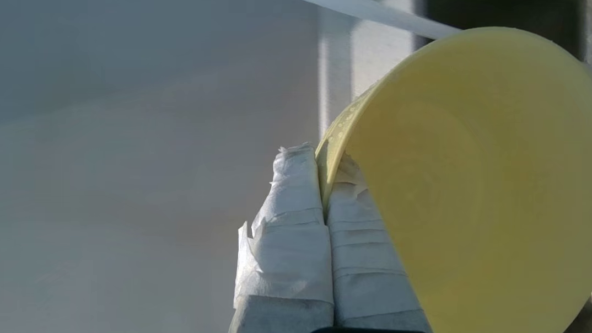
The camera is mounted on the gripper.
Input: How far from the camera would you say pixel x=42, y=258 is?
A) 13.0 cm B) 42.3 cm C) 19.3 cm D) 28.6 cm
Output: B)
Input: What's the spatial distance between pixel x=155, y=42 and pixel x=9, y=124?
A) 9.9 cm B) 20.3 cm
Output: B)
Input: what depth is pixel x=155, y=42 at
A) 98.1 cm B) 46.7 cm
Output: B)
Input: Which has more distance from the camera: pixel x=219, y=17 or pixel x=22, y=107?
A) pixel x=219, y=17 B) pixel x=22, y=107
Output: A)
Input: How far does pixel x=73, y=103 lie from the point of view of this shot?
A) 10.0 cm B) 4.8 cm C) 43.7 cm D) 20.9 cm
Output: C)
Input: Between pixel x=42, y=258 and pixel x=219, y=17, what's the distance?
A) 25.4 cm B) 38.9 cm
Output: B)
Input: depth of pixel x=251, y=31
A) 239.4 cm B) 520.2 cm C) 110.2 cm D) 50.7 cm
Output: D)
